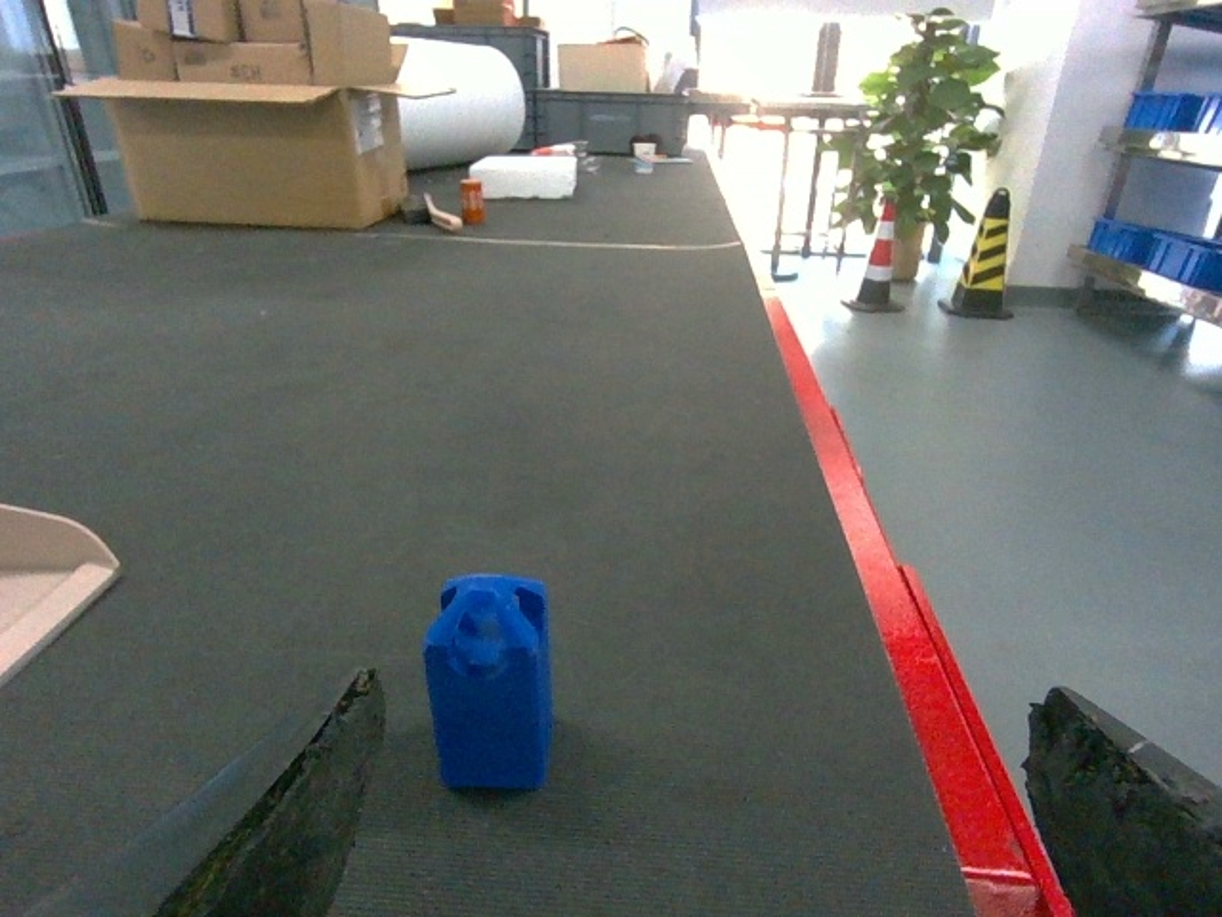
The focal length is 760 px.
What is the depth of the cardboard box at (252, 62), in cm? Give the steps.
Actual size ~ 26.6 cm
Opposite edges: (176, 61), (309, 64)
Apparent size = sqrt((309 - 176)**2 + (64 - 61)**2) = 133 px
Distance from the camera = focal length * actual size / apparent size = 760 * 26.6 / 133 = 152.0 cm
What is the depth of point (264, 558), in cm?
46.9
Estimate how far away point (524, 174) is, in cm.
183.3
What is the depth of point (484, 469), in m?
0.593
